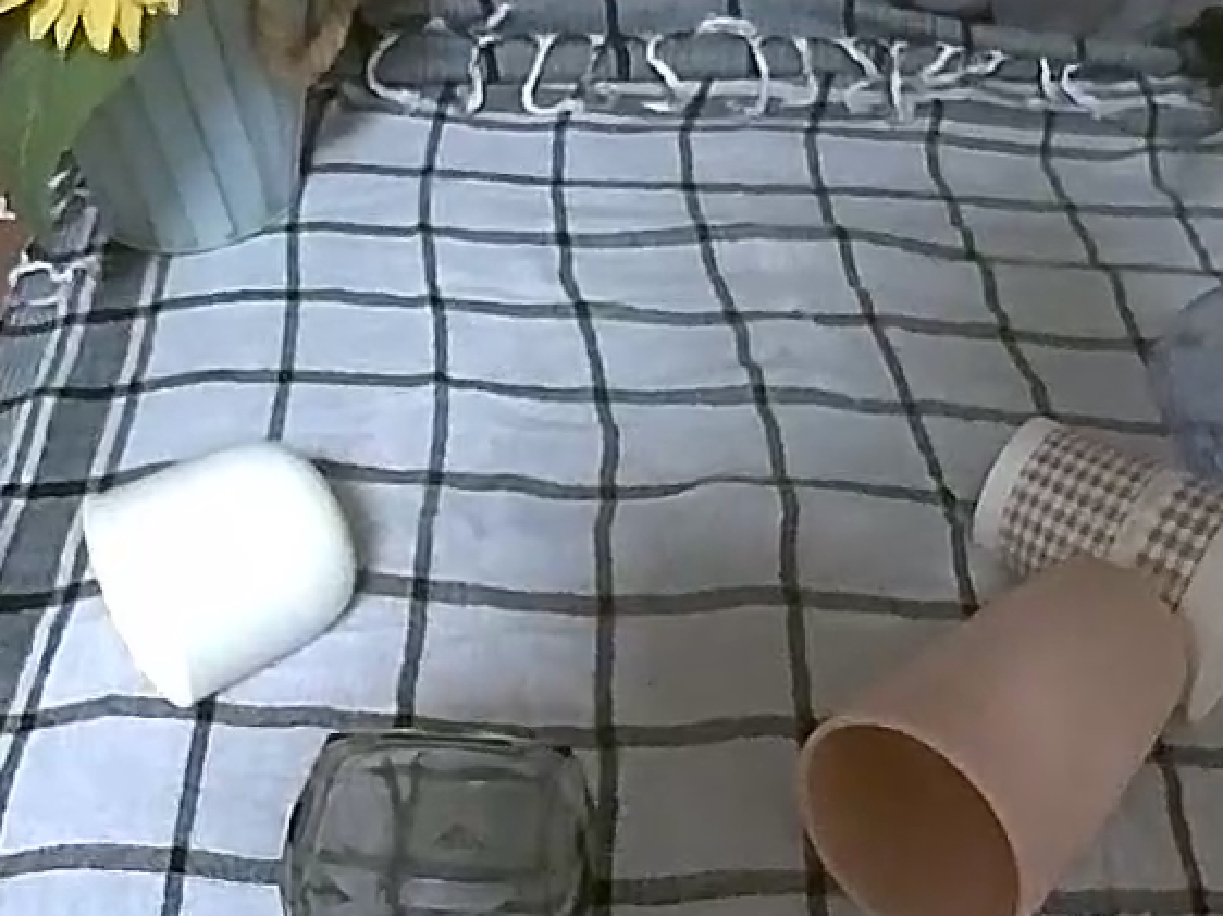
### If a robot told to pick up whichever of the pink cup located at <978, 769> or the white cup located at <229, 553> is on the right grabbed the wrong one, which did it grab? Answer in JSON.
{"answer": "the white cup"}

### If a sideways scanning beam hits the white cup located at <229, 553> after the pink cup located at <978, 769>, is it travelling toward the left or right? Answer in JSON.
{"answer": "left"}

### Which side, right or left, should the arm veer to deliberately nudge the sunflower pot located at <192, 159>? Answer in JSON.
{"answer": "left"}

